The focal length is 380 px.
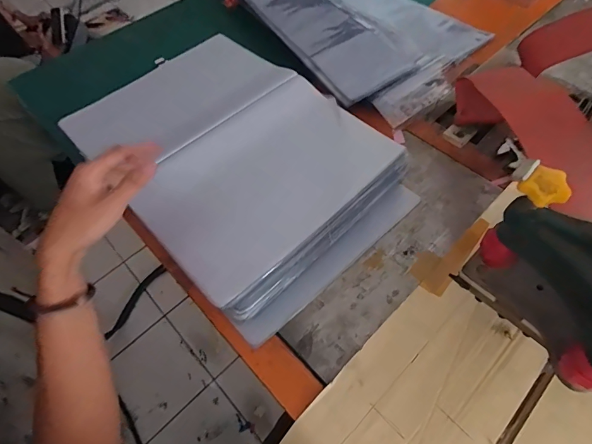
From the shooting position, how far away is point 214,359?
1275 millimetres

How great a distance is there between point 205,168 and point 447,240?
1.179 ft

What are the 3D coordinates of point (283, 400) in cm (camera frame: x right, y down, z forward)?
(-1.2, 20.9, 46.4)

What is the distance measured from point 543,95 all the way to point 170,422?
126.5cm

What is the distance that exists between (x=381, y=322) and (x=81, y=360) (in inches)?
13.10

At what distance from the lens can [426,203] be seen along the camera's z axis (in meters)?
0.579

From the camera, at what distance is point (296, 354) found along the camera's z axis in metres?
0.486

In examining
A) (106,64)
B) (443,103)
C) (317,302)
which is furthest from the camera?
(106,64)

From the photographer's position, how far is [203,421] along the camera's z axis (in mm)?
1197

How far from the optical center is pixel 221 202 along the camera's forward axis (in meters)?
0.566

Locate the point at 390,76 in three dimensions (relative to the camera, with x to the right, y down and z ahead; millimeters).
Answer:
(167, -255, 651)

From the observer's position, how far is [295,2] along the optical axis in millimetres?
798

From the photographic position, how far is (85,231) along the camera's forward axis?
40.4 cm

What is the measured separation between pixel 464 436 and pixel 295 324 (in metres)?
0.229

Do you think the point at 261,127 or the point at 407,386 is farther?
the point at 261,127

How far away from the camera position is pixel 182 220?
0.545 m

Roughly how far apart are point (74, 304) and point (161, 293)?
103.5 centimetres

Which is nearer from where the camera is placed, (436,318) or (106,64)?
(436,318)

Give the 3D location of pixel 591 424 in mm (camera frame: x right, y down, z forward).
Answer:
(322, 220, 395)

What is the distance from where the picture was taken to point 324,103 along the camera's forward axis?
0.550 meters

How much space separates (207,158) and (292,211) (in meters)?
0.146

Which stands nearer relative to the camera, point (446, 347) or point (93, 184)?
point (93, 184)

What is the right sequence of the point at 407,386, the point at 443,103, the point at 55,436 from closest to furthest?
the point at 55,436 < the point at 407,386 < the point at 443,103
